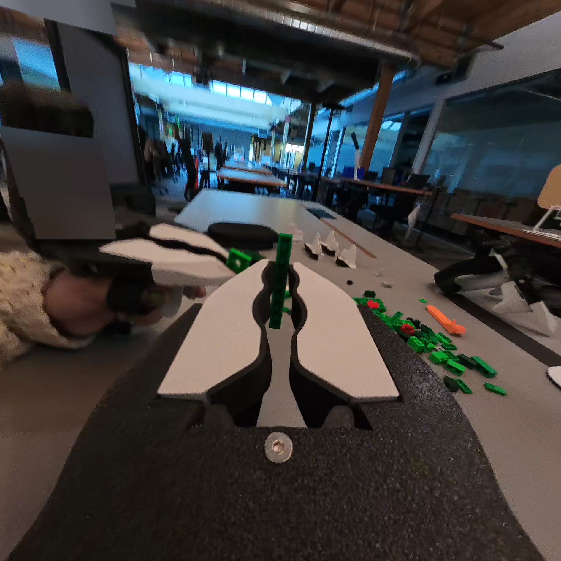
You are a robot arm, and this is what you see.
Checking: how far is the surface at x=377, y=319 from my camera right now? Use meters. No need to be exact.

0.1 m

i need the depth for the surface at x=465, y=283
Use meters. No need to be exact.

0.4 m

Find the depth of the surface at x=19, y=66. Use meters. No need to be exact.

4.1 m

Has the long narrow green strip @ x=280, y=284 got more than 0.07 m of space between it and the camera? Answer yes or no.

yes

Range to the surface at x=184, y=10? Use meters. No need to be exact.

3.5 m

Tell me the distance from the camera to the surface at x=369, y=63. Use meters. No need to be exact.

4.3 m

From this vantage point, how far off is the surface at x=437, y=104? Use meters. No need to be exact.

4.7 m

